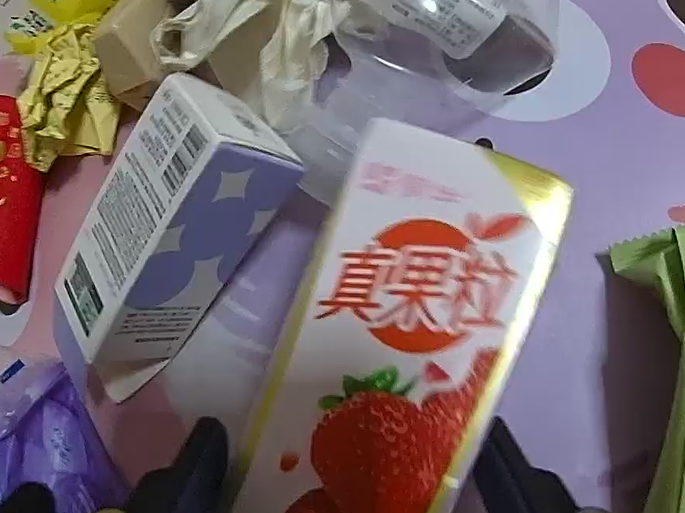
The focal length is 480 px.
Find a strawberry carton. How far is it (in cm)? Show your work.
Pixel: (423, 286)
Opposite edges: (274, 357), (480, 441)
Apparent size = sqrt((480 - 274)**2 + (441 - 357)**2) = 222 px
Real size ~ 4.8 cm
Depth = focal length * real size / apparent size = 480 * 4.8 / 222 = 10.4 cm
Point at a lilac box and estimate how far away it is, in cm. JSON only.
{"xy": [198, 180], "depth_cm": 10.8}
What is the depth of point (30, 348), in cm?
18.8
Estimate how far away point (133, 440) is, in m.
0.16
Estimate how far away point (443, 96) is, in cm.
14.9
